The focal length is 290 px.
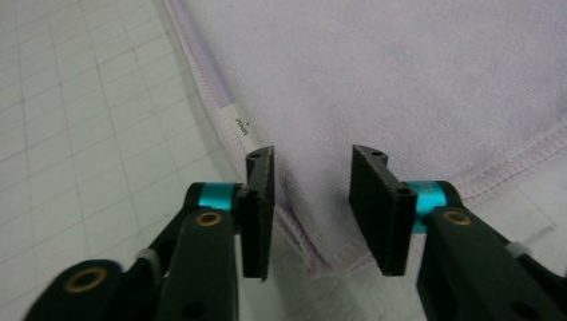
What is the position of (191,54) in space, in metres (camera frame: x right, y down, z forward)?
(-0.053, -0.062, 0.169)

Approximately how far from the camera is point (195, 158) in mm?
136

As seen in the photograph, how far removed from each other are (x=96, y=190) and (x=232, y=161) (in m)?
0.066

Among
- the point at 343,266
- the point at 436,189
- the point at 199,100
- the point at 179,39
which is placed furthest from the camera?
the point at 179,39

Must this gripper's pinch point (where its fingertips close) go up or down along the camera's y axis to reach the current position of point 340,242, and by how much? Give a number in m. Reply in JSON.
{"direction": "down", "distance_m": 0.025}

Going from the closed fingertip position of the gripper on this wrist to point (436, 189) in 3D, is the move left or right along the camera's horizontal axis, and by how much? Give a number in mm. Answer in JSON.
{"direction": "right", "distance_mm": 33}

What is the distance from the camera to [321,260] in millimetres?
109

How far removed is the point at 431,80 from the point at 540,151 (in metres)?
0.052

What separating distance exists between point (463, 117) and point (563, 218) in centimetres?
5.1

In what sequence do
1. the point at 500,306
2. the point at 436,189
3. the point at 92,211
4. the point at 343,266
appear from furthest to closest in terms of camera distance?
1. the point at 92,211
2. the point at 343,266
3. the point at 436,189
4. the point at 500,306

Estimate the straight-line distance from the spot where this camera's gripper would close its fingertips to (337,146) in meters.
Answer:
0.026

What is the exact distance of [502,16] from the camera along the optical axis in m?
0.149

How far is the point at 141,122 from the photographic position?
151 millimetres

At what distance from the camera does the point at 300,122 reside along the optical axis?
0.137m

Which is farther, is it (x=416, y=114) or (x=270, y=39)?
(x=270, y=39)

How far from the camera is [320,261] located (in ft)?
0.357

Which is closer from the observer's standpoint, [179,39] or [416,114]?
[416,114]

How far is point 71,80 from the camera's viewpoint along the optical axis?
0.572ft

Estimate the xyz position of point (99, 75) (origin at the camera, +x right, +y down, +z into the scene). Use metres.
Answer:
(-0.110, -0.051, 0.173)

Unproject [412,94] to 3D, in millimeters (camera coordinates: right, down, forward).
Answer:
(61, -31, 136)

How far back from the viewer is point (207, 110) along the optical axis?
14.8cm

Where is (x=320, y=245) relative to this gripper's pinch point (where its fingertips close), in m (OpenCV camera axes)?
(0.005, 0.026, -0.002)

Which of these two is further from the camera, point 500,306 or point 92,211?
point 92,211

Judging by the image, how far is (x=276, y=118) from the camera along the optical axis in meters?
0.140

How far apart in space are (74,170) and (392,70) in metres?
0.166

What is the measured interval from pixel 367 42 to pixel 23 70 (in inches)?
8.44

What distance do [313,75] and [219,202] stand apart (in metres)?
0.095
